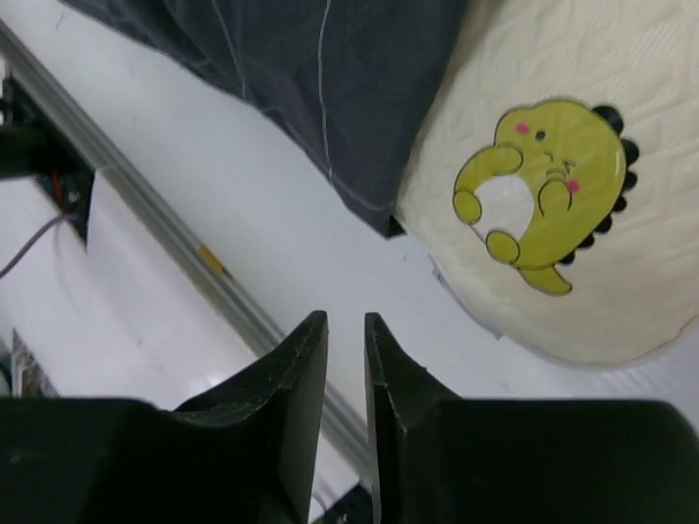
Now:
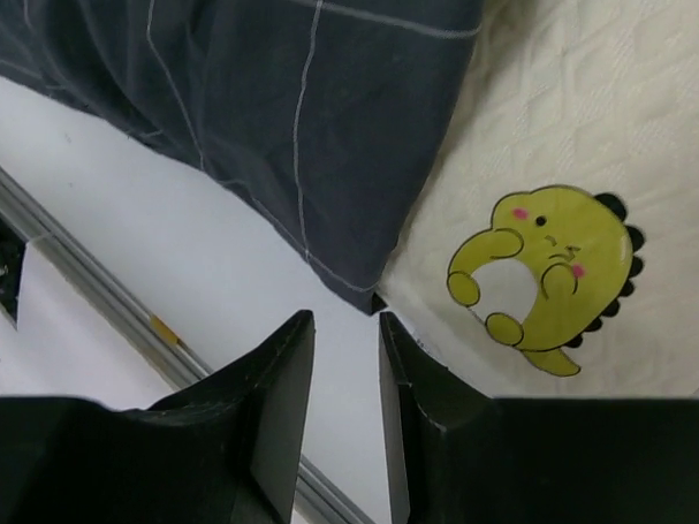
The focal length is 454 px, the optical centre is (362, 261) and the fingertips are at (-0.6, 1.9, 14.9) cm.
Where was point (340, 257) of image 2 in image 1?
[359, 176]
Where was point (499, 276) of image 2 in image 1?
[499, 193]
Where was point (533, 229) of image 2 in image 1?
[533, 144]
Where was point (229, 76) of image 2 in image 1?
out of view
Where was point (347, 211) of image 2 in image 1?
[363, 128]
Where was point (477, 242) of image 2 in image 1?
[481, 158]
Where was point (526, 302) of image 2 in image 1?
[524, 219]
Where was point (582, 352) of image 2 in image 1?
[574, 270]
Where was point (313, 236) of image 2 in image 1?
[335, 156]
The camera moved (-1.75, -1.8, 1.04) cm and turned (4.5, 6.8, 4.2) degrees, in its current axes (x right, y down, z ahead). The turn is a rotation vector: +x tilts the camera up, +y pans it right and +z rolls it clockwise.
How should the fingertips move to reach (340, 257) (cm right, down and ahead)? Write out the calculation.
Match in image 1: (359, 176)
Lens distortion: small
Without the rotation = (359, 176) rotated by (-4.5, -6.8, -4.2) degrees = (300, 214)
Disparity in y = 214 - 257 = -43 px
Pixels from centre = 214 - 261 = -47 px
Depth = (focal length * move down - pixels from centre * move ahead) / disparity = (454 * (-1.8) - (-47) * 1.04) / (-43) = (-817.2 - (-48.88)) / (-43) = -768.32 / (-43) = 17.9 cm
Right of the camera = (x - centre x) * depth / focal length = (340 - 362) * 17.9 / 454 = -0.9 cm
Down from the camera = (y - centre y) * depth / focal length = (257 - 261) * 17.9 / 454 = -0.2 cm
From the fingertips = (right, down, depth) - fingertips = (-0.9, -0.2, 17.9) - (-0.6, 1.9, 14.9) = (-0.3, -2.1, 3.0) cm
Is that point where the fingertips would close? no
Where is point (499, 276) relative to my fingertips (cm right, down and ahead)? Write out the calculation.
Match in image 1: (499, 193)
Lens distortion: small
Without the rotation = (499, 193) rotated by (-4.5, -6.8, -4.2) degrees = (437, 223)
Disparity in x = 437 - 499 = -62 px
Pixels from centre = 437 - 362 = 75 px
Depth = (focal length * move right - pixels from centre * move ahead) / disparity = (454 * (-1.75) - 75 * 1.04) / (-62) = (-794.5 - 78) / (-62) = -872.5 / (-62) = 14.1 cm
Right of the camera = (x - centre x) * depth / focal length = (499 - 362) * 14.1 / 454 = 4.3 cm
Down from the camera = (y - centre y) * depth / focal length = (276 - 261) * 14.1 / 454 = 0.5 cm
From the fingertips = (right, down, depth) - fingertips = (4.3, 0.5, 14.1) - (-0.6, 1.9, 14.9) = (4.9, -1.4, -0.8) cm
Is that point where the fingertips would close? maybe
